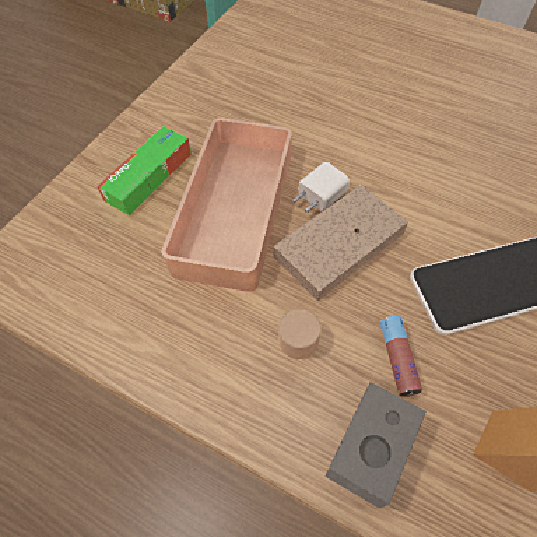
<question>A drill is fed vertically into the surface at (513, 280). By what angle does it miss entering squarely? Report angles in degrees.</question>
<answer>0 deg</answer>
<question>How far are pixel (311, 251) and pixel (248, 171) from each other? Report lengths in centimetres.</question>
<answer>14.1 centimetres</answer>
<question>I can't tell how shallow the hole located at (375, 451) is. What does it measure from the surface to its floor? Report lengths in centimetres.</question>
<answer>1.0 centimetres</answer>
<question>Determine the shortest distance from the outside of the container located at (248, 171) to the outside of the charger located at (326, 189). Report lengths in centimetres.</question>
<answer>1.5 centimetres</answer>
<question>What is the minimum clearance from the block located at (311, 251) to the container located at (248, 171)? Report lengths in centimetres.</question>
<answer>0.8 centimetres</answer>
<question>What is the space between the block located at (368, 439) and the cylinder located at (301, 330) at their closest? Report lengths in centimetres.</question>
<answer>5.8 centimetres</answer>
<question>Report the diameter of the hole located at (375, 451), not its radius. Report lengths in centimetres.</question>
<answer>2.4 centimetres</answer>
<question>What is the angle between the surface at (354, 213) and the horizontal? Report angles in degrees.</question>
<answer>0 deg</answer>
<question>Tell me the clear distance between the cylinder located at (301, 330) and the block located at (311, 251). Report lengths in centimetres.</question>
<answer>2.7 centimetres</answer>
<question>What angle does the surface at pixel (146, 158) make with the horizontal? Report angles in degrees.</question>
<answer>0 deg</answer>
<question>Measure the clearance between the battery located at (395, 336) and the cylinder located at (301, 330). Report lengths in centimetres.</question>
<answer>5.9 centimetres</answer>
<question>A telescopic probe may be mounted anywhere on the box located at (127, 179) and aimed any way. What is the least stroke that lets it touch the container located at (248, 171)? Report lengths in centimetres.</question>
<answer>2.5 centimetres</answer>
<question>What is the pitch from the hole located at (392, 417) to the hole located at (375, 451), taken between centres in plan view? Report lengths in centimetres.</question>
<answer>3.0 centimetres</answer>
